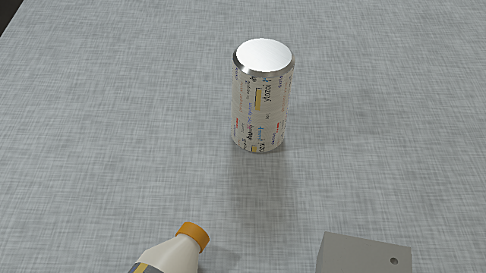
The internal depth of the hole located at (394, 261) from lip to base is 0.003 m.
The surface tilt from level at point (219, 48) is 0°.
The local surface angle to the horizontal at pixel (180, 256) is 35°.
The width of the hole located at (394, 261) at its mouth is 0.007 m.
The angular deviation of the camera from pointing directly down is 44°.
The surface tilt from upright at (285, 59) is 90°.
